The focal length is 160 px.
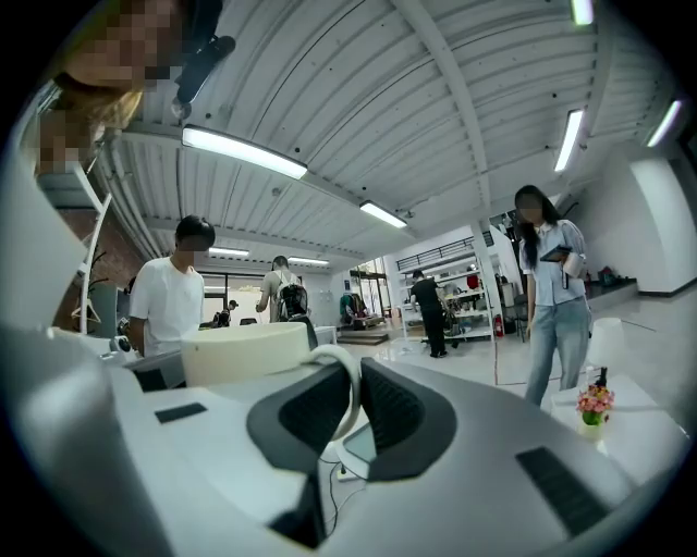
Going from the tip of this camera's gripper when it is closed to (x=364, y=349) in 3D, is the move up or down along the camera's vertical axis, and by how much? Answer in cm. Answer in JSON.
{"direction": "down", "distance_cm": 192.9}

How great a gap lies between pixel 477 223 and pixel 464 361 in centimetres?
297.4

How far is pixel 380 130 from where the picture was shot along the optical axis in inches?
57.73

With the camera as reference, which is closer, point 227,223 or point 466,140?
point 466,140

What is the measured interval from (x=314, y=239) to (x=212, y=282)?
11.105 feet

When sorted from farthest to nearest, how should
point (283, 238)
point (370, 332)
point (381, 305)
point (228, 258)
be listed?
point (381, 305)
point (370, 332)
point (228, 258)
point (283, 238)

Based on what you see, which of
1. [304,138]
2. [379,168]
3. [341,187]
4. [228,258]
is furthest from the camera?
[228,258]

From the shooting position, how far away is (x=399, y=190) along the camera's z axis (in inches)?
101.33

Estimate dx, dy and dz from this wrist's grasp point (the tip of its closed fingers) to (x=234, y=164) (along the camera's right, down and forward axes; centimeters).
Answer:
(-144.0, -144.7, 145.5)

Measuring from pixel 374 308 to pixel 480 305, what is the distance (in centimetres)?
432.2

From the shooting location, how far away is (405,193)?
8.661ft

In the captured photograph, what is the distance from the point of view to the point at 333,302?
6.217 m

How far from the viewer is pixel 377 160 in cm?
191.4

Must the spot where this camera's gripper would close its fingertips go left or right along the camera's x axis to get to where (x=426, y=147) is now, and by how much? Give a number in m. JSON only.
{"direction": "right", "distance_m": 0.985}

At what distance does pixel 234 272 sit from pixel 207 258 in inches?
36.51

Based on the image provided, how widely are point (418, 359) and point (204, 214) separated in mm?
4696

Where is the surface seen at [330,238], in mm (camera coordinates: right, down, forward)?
(-519, -962, 4099)

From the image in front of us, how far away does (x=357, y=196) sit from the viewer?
2.633 m

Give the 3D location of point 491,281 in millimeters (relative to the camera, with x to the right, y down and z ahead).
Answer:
(2932, 96, 2823)

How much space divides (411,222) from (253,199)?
335.8 centimetres

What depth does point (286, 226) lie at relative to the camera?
3233mm

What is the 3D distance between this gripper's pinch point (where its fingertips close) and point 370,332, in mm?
5874

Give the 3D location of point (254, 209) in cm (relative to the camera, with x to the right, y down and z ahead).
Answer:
(-166.6, -116.1, 248.8)

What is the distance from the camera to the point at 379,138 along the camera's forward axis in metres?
1.582

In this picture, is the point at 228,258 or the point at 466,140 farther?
the point at 228,258

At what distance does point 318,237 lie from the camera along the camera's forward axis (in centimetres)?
393.7

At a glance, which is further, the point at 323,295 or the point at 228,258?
the point at 323,295
